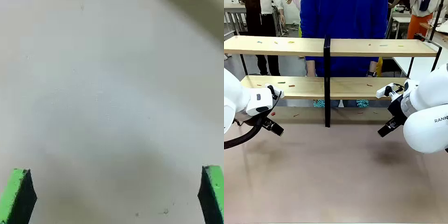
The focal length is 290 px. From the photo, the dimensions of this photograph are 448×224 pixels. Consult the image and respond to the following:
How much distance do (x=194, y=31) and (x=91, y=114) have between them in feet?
0.41

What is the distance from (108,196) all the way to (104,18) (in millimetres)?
157

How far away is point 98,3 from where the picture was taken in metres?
0.25

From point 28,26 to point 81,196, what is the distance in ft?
0.51

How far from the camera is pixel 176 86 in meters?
0.26

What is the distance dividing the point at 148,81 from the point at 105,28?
6.0 cm

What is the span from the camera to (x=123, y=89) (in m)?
0.25

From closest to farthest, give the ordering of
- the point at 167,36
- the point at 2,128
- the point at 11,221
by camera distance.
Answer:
the point at 11,221
the point at 2,128
the point at 167,36

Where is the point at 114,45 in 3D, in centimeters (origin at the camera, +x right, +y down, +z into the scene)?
(0.2, -5.8, 25.3)

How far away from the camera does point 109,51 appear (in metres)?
0.25

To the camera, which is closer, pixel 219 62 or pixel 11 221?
pixel 11 221

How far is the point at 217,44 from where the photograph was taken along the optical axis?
10.49 inches

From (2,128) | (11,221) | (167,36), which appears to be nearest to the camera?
(11,221)

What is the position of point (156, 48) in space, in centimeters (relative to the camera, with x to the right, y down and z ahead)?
(4.1, -5.7, 25.8)

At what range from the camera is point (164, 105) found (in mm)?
258

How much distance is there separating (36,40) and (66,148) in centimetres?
9.7

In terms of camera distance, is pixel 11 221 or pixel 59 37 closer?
pixel 11 221

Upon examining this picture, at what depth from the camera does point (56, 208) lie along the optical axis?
0.796ft

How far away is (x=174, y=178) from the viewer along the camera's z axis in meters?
0.26

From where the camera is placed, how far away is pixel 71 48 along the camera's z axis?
248 millimetres

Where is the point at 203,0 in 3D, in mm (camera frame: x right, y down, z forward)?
(91, -109, 266)

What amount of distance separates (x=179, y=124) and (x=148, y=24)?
9.5cm

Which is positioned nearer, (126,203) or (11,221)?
(11,221)
